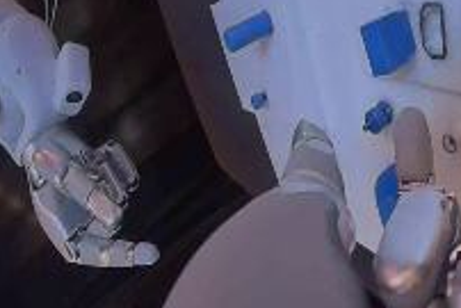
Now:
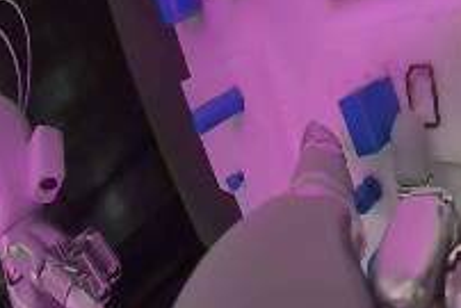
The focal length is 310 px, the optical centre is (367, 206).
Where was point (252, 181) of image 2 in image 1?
[274, 101]
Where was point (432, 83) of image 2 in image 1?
[442, 20]
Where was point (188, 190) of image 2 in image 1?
[208, 111]
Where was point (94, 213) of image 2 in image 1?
[112, 134]
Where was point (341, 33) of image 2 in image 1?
out of view
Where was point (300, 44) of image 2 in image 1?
out of view
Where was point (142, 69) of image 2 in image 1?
out of view
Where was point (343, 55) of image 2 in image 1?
out of view
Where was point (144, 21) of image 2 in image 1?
out of view
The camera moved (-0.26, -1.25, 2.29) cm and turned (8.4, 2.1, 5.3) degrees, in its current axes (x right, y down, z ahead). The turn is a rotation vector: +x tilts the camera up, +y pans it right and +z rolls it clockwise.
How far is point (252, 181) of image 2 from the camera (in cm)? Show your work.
Match in image 1: (274, 101)
Lens distortion: too large to triangulate
Depth by eye ~ 26.6 cm
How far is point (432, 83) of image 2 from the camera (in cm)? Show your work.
Match in image 1: (442, 20)
Lens distortion: too large to triangulate
Depth by eye ~ 12.4 cm
